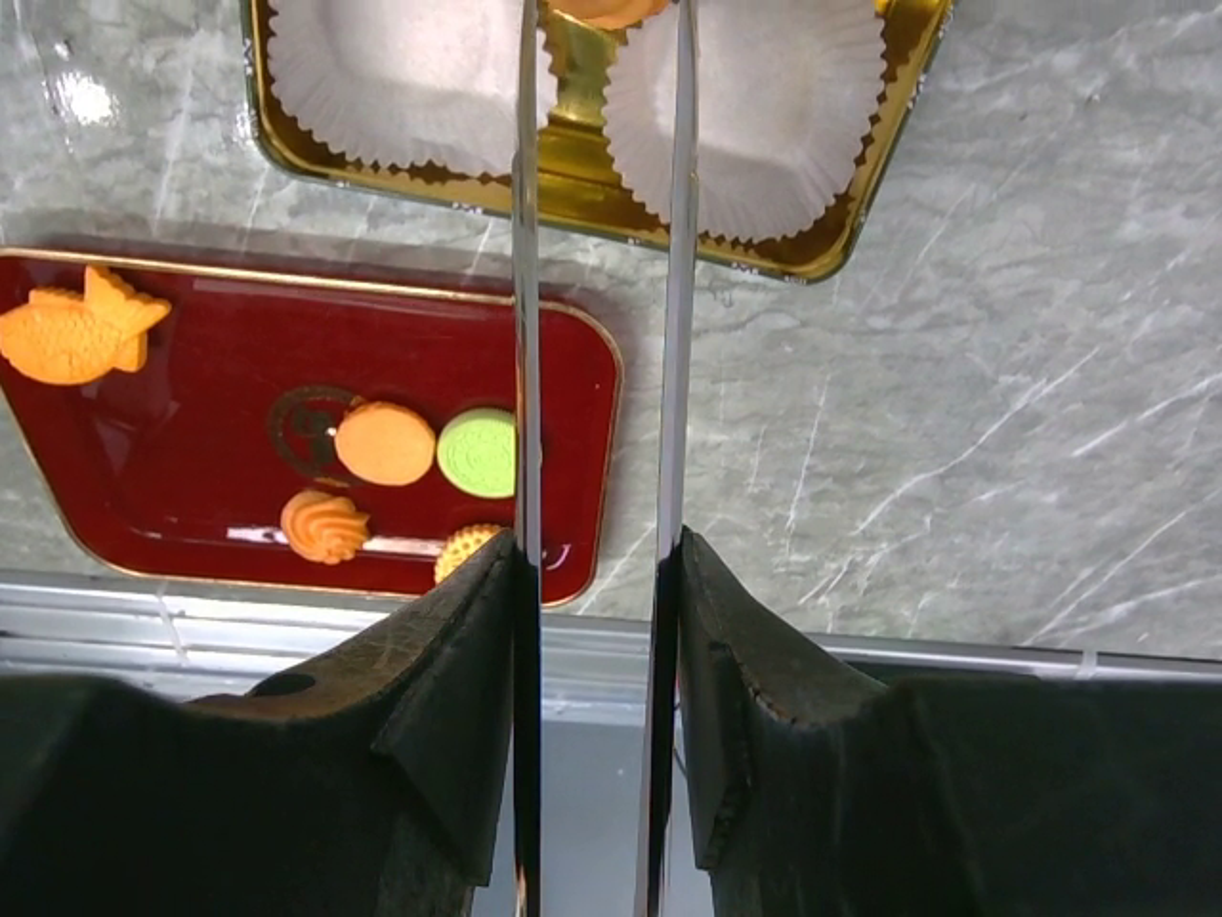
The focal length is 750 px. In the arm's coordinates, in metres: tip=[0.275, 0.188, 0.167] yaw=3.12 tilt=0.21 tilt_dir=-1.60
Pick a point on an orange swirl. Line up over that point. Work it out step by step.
Orange swirl: at (325, 526)
Where the gripper would land: (614, 239)
Error right in the picture ≈ -0.134 m
Error up in the picture ≈ -0.130 m
Picture right, in the arm's axes = (cos(yaw), sin(yaw)) = (cos(3.12), sin(3.12)) = (-1.000, 0.022)
Picture up, in the arm's axes = (-sin(yaw), cos(yaw)) = (-0.022, -1.000)
Move = error right × picture right + error up × picture up = -0.134 × (-1.000, 0.022) + (-0.130) × (-0.022, -1.000) = (0.137, 0.127) m
New position = tip + move = (0.275, 0.188) + (0.137, 0.127) = (0.412, 0.315) m
Distance to move = √(0.137² + 0.127²) = 0.187 m
Lined up before the move (within 0.02 m)? 0.187 ≥ 0.02, so no
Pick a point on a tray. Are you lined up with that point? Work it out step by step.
Tray: at (172, 463)
Where the gripper would land: (614, 239)
Error right in the picture ≈ -0.200 m
Error up in the picture ≈ -0.101 m
Picture right, in the arm's axes = (cos(yaw), sin(yaw)) = (cos(3.12), sin(3.12)) = (-1.000, 0.022)
Picture up, in the arm's axes = (-sin(yaw), cos(yaw)) = (-0.022, -1.000)
Move = error right × picture right + error up × picture up = -0.200 × (-1.000, 0.022) + (-0.101) × (-0.022, -1.000) = (0.202, 0.097) m
New position = tip + move = (0.275, 0.188) + (0.202, 0.097) = (0.477, 0.285) m
Distance to move = √(0.202² + 0.097²) = 0.224 m
Lined up (within 0.02 m)? 0.224 ≥ 0.02, so no
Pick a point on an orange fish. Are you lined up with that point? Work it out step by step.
Orange fish: at (65, 339)
Where the gripper would land: (614, 239)
Error right in the picture ≈ -0.203 m
Error up in the picture ≈ -0.028 m
Picture right, in the arm's axes = (cos(yaw), sin(yaw)) = (cos(3.12), sin(3.12)) = (-1.000, 0.022)
Picture up, in the arm's axes = (-sin(yaw), cos(yaw)) = (-0.022, -1.000)
Move = error right × picture right + error up × picture up = -0.203 × (-1.000, 0.022) + (-0.028) × (-0.022, -1.000) = (0.204, 0.024) m
New position = tip + move = (0.275, 0.188) + (0.204, 0.024) = (0.479, 0.212) m
Distance to move = √(0.204² + 0.024²) = 0.205 m
Lined up (within 0.02 m)? 0.205 ≥ 0.02, so no
